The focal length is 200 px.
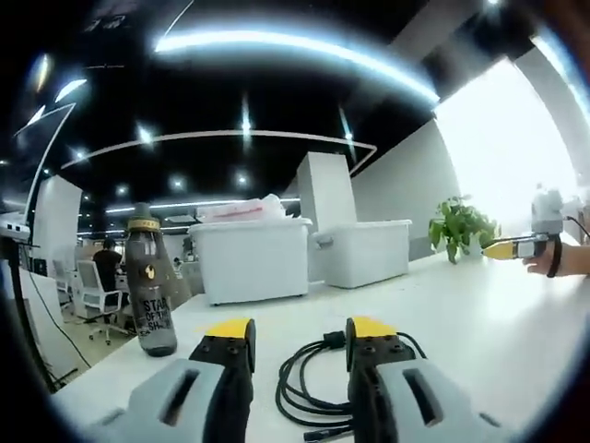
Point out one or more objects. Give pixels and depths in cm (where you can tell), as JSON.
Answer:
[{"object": "white bins", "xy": [253, 254], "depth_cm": 60.9}, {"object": "black cable", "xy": [309, 388]}, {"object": "white desktop", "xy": [479, 323]}, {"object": "dark bottle", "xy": [150, 286], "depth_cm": 20.9}]

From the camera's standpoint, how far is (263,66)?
5.518 feet

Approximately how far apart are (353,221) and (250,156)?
225.0cm

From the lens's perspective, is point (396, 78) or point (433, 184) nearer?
point (396, 78)

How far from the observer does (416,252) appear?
102.46 inches

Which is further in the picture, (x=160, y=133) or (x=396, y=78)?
(x=160, y=133)

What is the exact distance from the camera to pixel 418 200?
8.453 feet

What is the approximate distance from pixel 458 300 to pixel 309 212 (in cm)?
287.2

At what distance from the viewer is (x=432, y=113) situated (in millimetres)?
2038

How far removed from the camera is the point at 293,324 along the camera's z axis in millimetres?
377

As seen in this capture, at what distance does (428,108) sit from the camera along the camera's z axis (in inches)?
82.50

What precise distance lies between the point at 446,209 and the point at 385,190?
274.9 centimetres

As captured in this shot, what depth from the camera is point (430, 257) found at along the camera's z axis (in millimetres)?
1082

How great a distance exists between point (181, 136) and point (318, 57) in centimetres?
211.6

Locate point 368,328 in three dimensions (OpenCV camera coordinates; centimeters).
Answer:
(3.7, 5.7, 9.2)

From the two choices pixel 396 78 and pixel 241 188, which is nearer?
pixel 396 78

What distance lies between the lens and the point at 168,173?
3274 millimetres

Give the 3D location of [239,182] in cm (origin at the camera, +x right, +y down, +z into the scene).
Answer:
(-144.6, -98.5, 424.8)
